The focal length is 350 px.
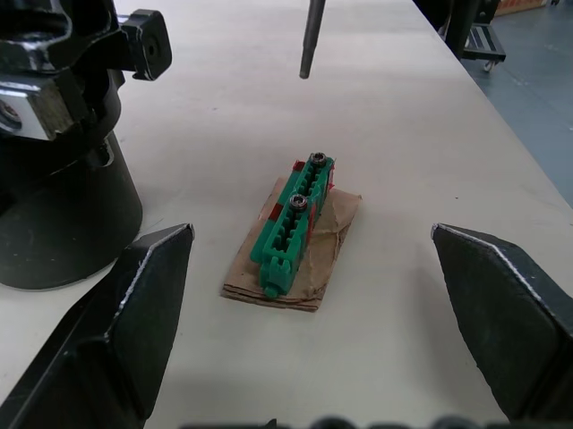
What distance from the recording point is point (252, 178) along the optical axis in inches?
5.20

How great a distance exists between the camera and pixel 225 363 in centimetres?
8.4

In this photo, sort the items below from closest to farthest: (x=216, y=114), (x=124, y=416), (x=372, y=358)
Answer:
(x=124, y=416) < (x=372, y=358) < (x=216, y=114)

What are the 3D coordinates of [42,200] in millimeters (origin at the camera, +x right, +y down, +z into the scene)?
(-55, -3, 78)

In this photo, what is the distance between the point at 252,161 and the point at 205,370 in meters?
0.081

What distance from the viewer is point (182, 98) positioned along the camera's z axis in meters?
0.173

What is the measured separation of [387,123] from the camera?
16.0cm

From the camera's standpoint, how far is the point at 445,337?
9.0cm

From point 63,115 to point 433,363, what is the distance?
3.70 inches

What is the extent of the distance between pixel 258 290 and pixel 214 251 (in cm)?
2.2

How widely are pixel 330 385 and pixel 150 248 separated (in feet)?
0.168

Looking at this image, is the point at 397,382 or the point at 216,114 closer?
the point at 397,382

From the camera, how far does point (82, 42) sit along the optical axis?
0.061 m

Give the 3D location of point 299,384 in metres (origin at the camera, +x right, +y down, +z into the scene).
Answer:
(0.003, 0.039, 0.081)

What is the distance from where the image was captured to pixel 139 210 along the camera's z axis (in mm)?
114

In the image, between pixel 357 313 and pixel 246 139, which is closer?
pixel 357 313

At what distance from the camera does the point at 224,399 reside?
78 millimetres

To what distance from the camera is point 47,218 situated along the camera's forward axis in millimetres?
82

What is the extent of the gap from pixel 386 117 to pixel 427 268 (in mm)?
85

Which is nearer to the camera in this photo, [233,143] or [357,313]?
[357,313]

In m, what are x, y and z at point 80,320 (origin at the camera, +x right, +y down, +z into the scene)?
(-0.036, 0.019, 0.061)

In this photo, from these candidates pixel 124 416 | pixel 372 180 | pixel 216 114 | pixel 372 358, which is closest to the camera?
pixel 124 416

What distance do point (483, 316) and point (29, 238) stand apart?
105mm
